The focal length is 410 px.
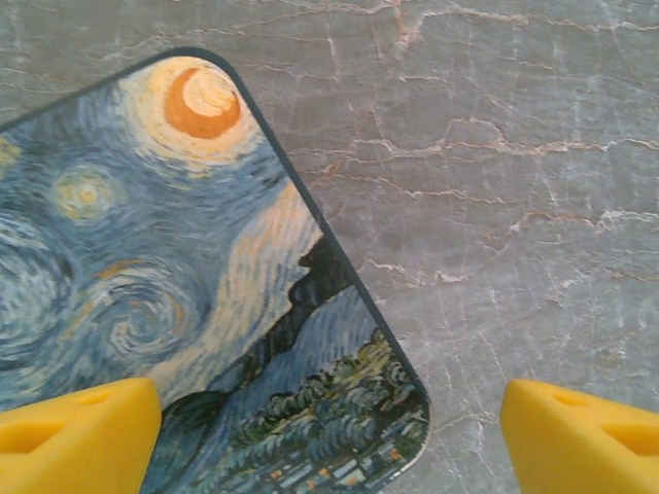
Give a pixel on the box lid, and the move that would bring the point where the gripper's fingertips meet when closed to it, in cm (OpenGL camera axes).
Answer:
(154,268), offset (-4.4, 3.0, -0.7)

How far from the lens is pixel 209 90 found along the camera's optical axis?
10.7 centimetres

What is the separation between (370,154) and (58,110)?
0.128 meters

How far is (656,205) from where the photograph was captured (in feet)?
0.695

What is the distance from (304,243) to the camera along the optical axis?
107 millimetres

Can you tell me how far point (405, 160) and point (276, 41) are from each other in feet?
0.274

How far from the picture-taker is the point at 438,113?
0.200 m

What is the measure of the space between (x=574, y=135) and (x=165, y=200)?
0.207m

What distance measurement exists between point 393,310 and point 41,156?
0.143 metres

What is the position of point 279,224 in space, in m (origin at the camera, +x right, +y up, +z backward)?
(-0.012, 0.006, -0.107)

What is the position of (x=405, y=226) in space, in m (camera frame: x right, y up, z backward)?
(0.038, 0.010, -0.191)

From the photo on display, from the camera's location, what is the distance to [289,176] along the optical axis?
108 mm

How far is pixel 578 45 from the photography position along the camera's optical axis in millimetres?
216

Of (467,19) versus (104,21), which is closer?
(104,21)

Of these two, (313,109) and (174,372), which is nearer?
(174,372)

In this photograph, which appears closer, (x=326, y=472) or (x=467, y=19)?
(x=326, y=472)

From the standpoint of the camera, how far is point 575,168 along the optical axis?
0.207 metres

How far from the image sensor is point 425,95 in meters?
0.200
